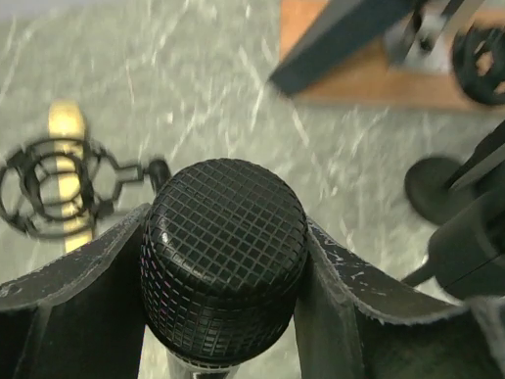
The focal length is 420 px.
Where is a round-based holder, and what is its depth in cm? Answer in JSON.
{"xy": [224, 248], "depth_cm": 10.1}
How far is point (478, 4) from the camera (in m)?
0.590
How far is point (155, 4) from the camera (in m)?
0.735
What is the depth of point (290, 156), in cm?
60.0
